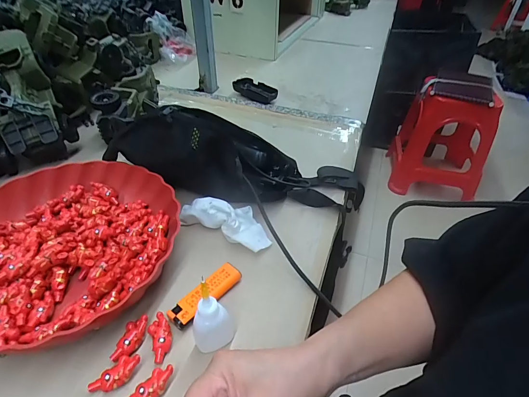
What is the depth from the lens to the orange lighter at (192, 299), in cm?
33.1
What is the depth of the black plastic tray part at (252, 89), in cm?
76.1
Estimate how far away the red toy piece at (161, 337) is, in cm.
29.7
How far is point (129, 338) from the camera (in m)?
0.29
